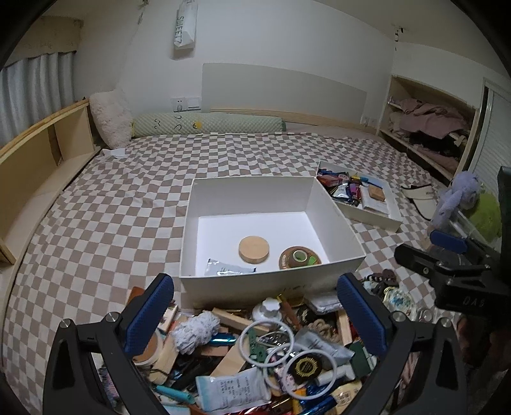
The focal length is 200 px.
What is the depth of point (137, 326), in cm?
6.6
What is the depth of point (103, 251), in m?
0.373
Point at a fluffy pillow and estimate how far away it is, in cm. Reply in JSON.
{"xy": [112, 117], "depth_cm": 65.9}
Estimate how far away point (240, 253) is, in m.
0.415
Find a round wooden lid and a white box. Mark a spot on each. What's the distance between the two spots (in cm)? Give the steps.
Round wooden lid: pixel (254, 248), depth: about 42.2 cm
White box: pixel (290, 211), depth: about 54.5 cm
Difference across the image: about 13.2 cm
Depth difference = 54.5 - 42.2 = 12.3 cm
Straight-line distance = sqrt(difference across the image^2 + depth difference^2) = sqrt(13.2^2 + 12.3^2) = 18.0 cm
